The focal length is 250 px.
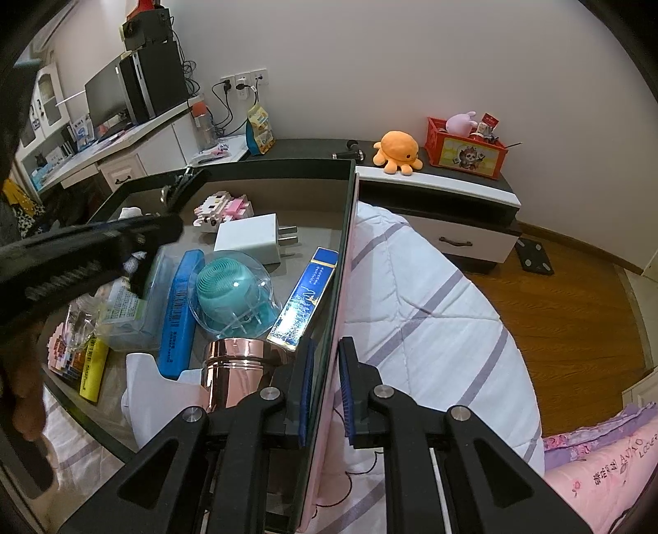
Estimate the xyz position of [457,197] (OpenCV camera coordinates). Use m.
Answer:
(0.504, -0.314, 0.821)

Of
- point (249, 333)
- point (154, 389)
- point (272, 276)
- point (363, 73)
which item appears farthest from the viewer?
point (363, 73)

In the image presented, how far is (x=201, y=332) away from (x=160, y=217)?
0.08 meters

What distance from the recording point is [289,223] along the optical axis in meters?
0.22

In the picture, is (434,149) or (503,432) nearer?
(503,432)

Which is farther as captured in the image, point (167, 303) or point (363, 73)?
point (363, 73)

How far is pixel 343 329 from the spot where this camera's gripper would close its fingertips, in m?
0.03

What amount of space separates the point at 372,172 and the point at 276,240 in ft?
2.59

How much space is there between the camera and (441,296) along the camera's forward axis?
168 mm

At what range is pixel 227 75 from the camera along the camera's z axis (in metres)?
0.84

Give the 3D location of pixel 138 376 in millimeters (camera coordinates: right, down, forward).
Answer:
(-86, 45, 89)

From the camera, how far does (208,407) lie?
0.09 m

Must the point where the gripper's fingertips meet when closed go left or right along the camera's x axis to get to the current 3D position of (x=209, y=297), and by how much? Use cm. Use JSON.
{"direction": "left", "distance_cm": 7.1}

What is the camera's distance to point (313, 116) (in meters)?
1.00

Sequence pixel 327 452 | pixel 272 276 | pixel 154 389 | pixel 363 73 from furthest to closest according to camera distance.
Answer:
pixel 363 73 > pixel 272 276 > pixel 327 452 > pixel 154 389

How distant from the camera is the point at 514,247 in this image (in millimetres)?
1123

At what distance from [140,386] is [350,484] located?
0.12 metres

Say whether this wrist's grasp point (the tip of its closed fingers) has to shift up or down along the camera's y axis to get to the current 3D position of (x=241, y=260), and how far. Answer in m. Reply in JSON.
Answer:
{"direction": "up", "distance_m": 0.050}

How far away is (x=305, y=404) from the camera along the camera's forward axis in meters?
0.07

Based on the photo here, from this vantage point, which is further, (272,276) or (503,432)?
(272,276)

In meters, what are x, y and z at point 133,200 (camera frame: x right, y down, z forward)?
(-0.232, -0.099, 0.235)

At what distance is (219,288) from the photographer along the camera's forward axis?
0.15 m

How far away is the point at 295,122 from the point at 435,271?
3.794ft

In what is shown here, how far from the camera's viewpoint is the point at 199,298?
0.486ft

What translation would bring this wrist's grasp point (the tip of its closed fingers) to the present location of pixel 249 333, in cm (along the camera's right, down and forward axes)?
(-4.5, -0.6, 1.4)

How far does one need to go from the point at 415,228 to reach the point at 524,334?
679 mm

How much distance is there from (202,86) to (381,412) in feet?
4.75
